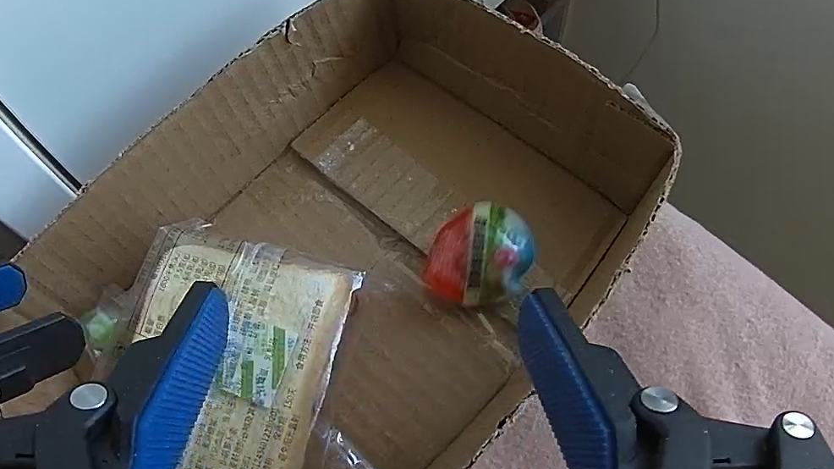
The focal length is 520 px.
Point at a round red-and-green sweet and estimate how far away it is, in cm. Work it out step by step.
Pixel: (480, 256)
Edges: (461, 307), (501, 205)
Apparent size = sqrt((501 - 461)**2 + (307 - 205)**2) = 110 px
Physical size ~ 4.3 cm
Depth = focal length * physical size / apparent size = 520 * 4.3 / 110 = 20.3 cm
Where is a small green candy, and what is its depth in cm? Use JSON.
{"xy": [104, 324], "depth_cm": 21.0}
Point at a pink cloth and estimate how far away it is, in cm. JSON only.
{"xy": [747, 303], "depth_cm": 18.7}
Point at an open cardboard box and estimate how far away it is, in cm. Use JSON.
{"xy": [205, 151], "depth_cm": 22.8}
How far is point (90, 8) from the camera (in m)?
0.20
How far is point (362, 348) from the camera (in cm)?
20.4
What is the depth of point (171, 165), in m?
0.22
